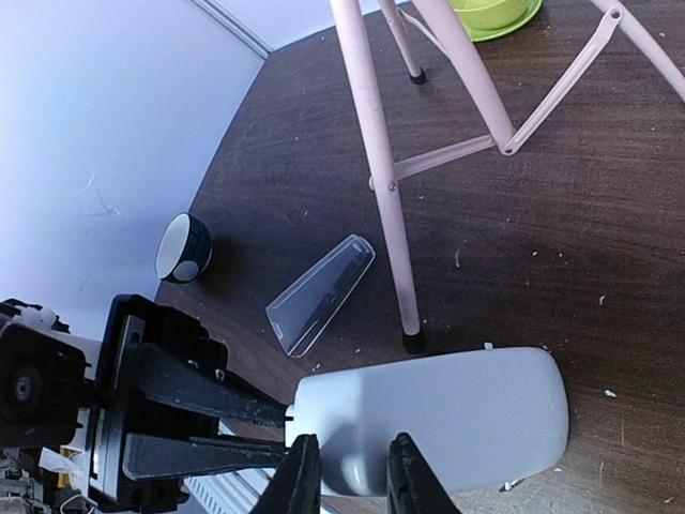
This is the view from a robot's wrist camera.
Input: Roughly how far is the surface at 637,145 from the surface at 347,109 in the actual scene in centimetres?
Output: It's about 37.2 cm.
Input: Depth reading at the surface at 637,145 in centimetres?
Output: Looks like 23.1 cm.
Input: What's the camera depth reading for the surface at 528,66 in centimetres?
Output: About 32.6 cm.
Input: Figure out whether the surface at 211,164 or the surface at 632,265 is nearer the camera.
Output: The surface at 632,265 sits closer.
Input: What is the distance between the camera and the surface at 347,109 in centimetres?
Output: The depth is 48.6 cm.
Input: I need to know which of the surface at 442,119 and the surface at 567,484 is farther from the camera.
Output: The farther one is the surface at 442,119.
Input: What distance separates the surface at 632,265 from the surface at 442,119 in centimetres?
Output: They're about 24.9 cm apart.
